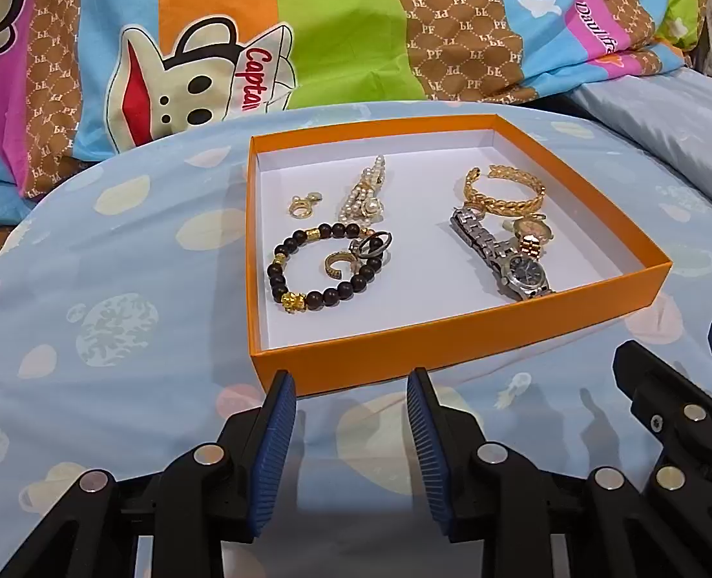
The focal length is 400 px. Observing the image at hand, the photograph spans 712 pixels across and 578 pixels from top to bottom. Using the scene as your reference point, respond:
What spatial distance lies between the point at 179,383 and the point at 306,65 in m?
0.367

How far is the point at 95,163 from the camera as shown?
0.360 meters

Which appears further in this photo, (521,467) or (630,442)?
(630,442)

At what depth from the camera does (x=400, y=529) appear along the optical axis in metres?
0.115

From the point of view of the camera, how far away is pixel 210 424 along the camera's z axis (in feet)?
0.479

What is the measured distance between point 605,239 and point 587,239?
0.049 ft

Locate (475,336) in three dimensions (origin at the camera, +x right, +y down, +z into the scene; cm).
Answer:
(4.7, 1.9, 14.9)

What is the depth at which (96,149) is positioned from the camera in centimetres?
35.4

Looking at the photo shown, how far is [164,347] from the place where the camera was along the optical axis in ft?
0.573

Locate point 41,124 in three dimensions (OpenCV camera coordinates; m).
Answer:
(-0.380, -0.194, 0.336)

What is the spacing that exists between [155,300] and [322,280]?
0.093 meters

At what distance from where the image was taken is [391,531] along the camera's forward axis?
115mm

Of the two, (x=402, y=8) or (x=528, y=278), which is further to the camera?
(x=402, y=8)

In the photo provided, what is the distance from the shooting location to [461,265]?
0.209 meters

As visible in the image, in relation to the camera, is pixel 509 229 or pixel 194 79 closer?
pixel 509 229

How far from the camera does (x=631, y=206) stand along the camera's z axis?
24.9 cm

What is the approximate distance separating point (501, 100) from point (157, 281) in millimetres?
402

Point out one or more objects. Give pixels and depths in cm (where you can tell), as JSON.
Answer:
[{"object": "gold cuff bangle", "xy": [505, 196]}, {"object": "small gold clasp", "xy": [302, 206], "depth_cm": 25.3}, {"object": "dark bead bracelet", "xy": [314, 270]}, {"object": "gold watch", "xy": [531, 231], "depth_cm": 20.6}, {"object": "silver watch", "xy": [505, 260], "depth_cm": 19.2}, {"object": "orange tray", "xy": [453, 347], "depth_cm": 15.1}]
